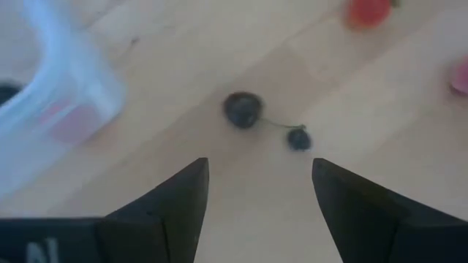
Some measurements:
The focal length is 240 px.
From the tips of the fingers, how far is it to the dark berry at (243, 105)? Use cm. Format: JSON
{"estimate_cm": 6.2}
